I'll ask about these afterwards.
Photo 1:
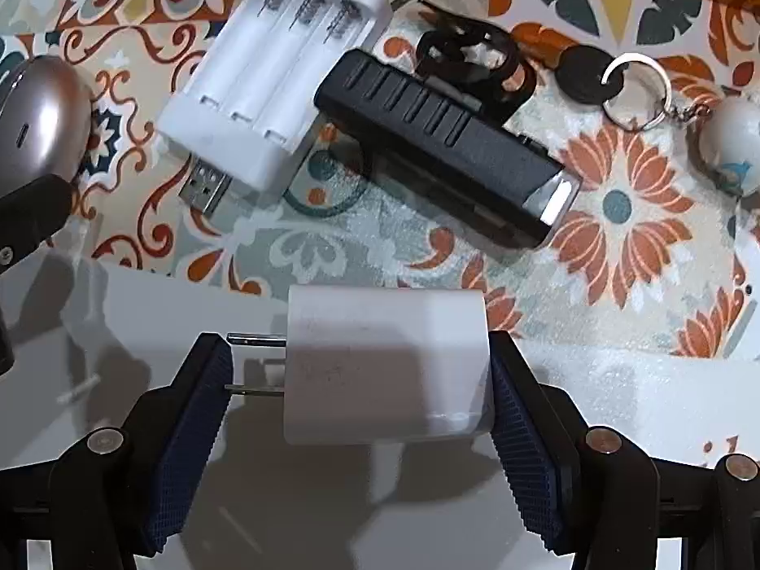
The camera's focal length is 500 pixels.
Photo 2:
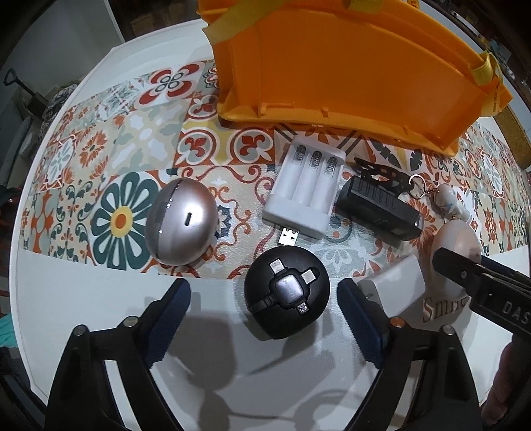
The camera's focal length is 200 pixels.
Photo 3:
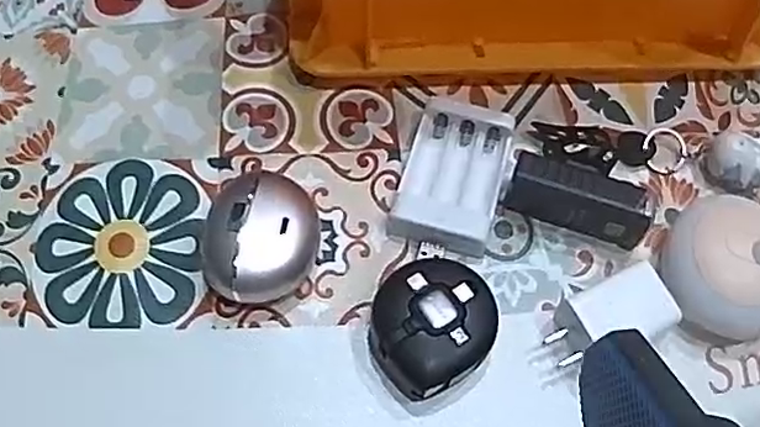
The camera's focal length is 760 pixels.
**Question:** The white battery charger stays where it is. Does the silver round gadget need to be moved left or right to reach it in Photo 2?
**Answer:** right

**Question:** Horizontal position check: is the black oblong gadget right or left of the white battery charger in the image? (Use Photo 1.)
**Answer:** right

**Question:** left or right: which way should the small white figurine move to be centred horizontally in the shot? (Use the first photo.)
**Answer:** left

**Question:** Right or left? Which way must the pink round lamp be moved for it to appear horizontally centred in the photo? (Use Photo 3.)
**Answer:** left

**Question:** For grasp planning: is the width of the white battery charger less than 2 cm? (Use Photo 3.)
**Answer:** no

